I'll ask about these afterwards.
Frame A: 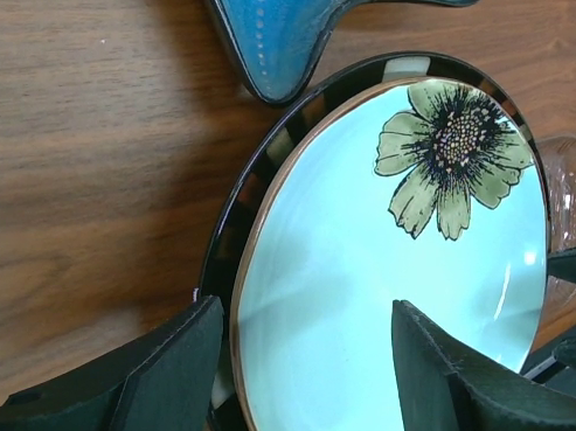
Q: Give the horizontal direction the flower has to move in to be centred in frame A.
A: Left.
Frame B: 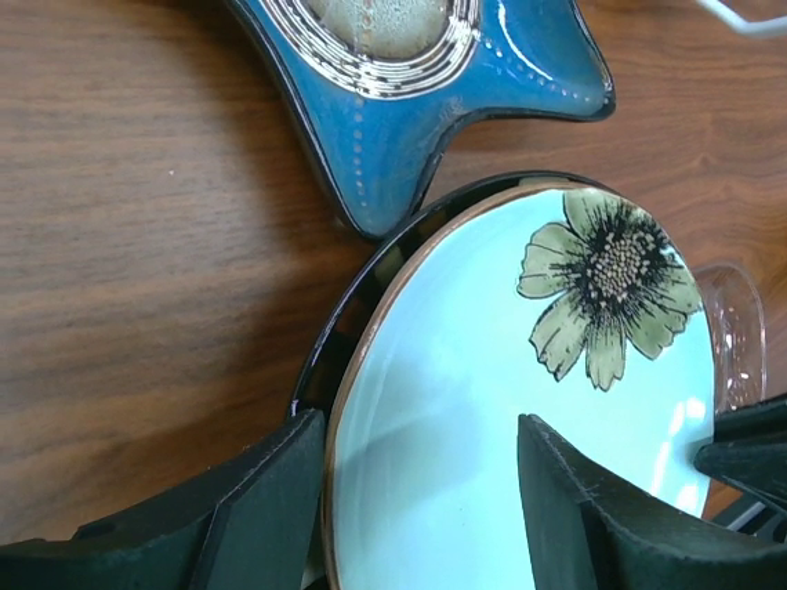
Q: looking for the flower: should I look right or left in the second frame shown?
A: Right.
